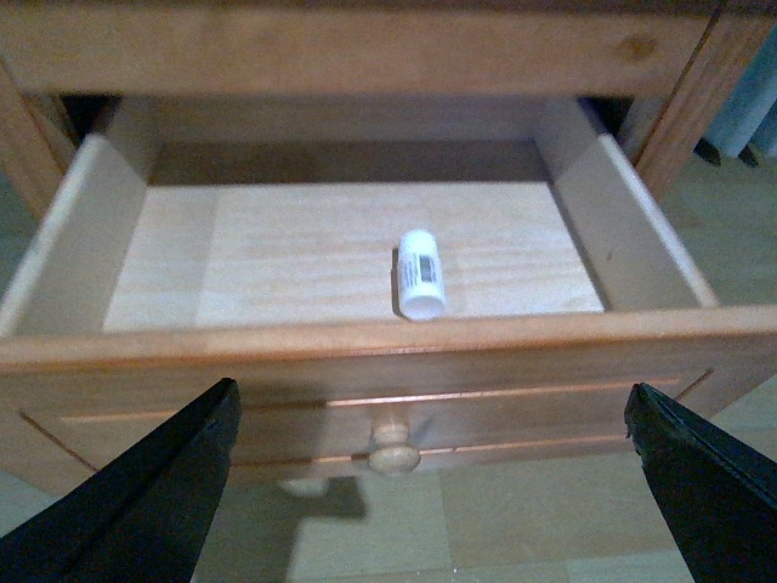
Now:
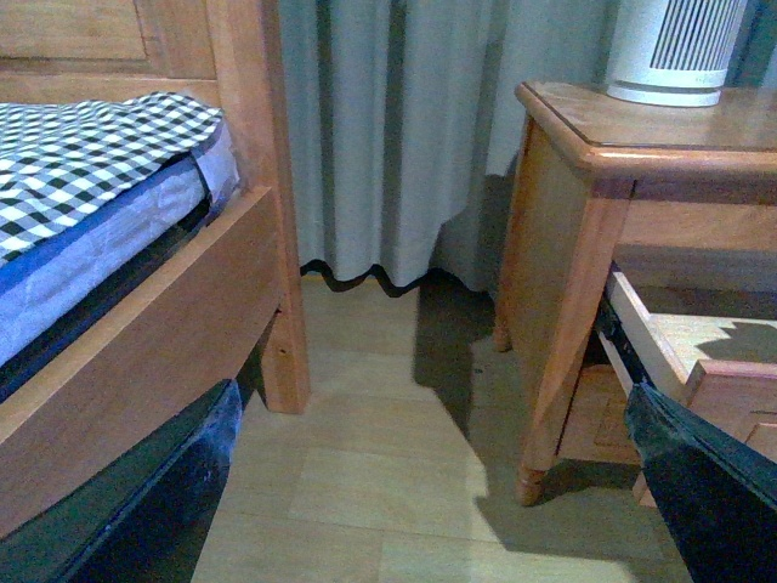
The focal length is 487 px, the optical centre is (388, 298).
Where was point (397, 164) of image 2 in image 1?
out of view
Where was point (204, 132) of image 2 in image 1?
out of view
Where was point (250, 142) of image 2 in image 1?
out of view
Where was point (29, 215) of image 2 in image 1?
out of view
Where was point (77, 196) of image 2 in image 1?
out of view
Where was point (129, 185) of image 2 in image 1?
out of view
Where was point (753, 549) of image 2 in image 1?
on the gripper
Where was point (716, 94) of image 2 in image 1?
out of view
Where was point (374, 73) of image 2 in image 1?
out of view
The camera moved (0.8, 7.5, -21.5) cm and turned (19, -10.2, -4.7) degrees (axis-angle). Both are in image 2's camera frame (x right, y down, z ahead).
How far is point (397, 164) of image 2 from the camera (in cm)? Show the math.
Same point in image 1: out of view, so can't triangulate
Depth by eye ≈ 95.4 cm
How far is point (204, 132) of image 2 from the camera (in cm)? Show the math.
Same point in image 1: out of view, so can't triangulate
Depth by eye ≈ 45.4 cm
